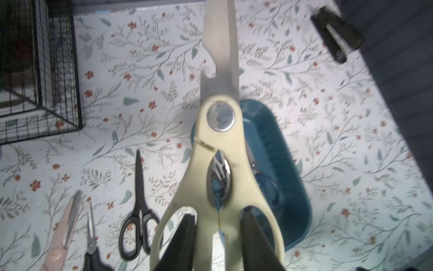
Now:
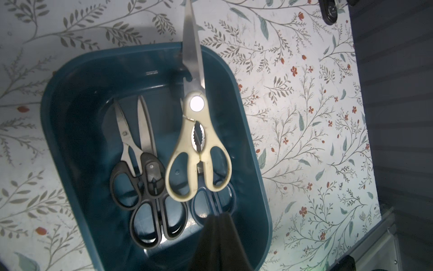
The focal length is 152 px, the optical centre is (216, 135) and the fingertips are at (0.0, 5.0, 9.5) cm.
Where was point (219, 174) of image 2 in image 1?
[264, 174]
